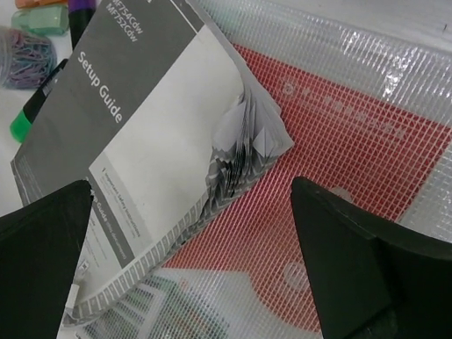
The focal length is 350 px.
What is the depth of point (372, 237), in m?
0.08
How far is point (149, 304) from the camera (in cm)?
27.9
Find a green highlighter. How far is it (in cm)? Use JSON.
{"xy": [46, 20], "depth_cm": 32.1}
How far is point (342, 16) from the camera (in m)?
0.20
